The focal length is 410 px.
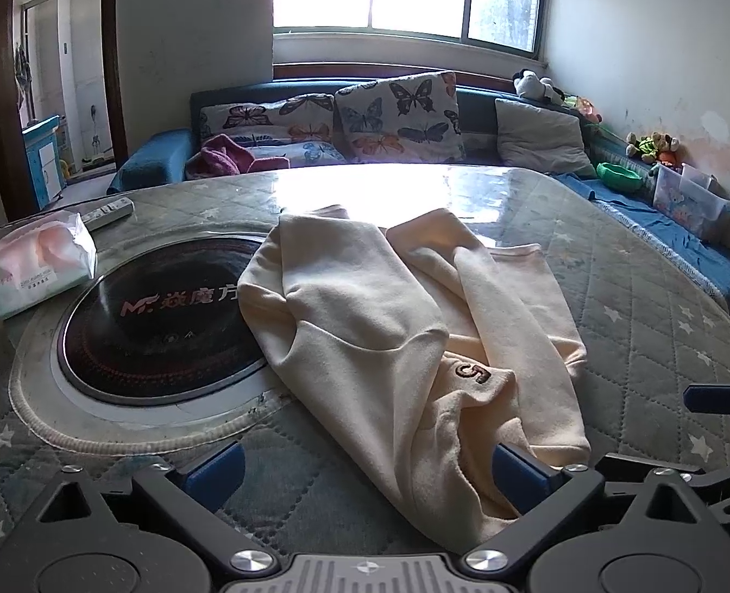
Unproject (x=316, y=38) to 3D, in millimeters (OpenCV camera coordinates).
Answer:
(-311, -1673, 2200)

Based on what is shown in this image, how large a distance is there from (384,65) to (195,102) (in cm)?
114.1

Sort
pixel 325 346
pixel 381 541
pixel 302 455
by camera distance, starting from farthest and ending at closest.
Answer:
pixel 325 346, pixel 302 455, pixel 381 541

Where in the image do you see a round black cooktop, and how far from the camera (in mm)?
(161, 319), 309 mm

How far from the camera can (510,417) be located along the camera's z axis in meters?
0.202

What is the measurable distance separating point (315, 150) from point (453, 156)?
70.5 cm

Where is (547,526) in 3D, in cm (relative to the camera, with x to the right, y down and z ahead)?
(3.6, 4.4, 6.4)

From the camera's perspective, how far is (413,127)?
1838mm

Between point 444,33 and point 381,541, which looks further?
point 444,33

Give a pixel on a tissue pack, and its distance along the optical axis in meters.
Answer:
(42, 270), 0.301 meters

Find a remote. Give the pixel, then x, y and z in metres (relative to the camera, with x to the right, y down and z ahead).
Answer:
[107, 213], at (-0.346, -0.124, 0.460)

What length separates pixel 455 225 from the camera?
387 millimetres

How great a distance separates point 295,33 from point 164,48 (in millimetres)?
938

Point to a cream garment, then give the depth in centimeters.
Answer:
(400, 313), 26.6 centimeters

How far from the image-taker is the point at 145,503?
2.93 inches

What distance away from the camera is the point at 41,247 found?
299 mm

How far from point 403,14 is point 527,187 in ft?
8.186

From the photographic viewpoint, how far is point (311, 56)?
2257mm

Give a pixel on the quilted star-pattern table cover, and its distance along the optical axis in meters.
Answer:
[639,313], 0.345 meters

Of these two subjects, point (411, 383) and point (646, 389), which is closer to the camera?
point (411, 383)

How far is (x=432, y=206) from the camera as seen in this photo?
51.3cm

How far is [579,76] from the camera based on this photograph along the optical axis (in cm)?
230.2
